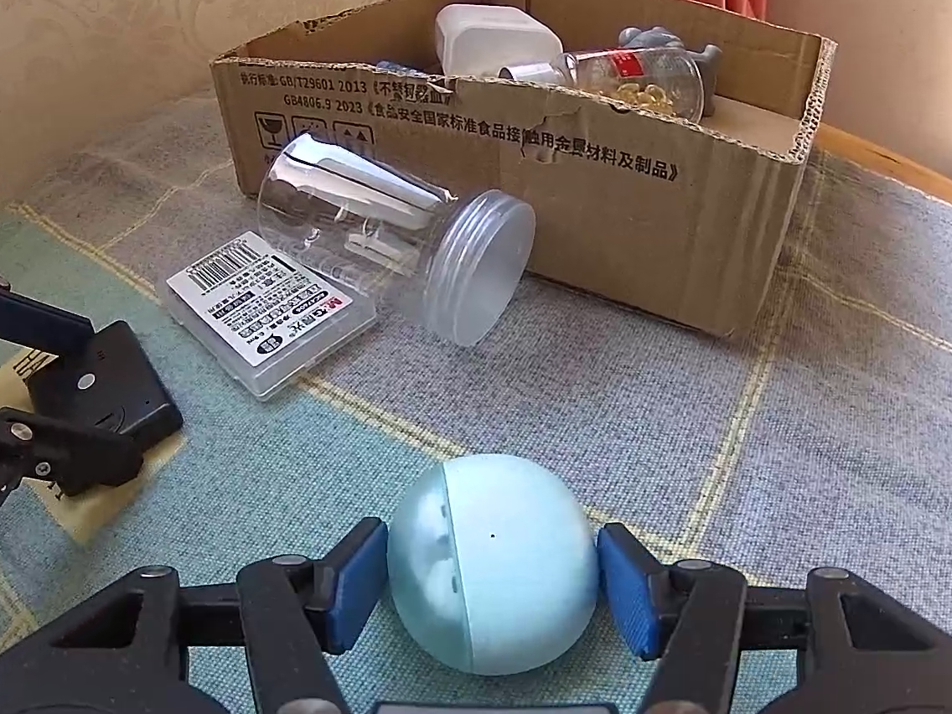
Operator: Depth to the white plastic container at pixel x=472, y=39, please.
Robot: I'd estimate 30.1 cm.
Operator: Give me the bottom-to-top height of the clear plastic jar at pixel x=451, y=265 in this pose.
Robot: I'd say 5.7 cm.
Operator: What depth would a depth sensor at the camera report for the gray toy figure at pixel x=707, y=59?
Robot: Estimated at 30.3 cm.
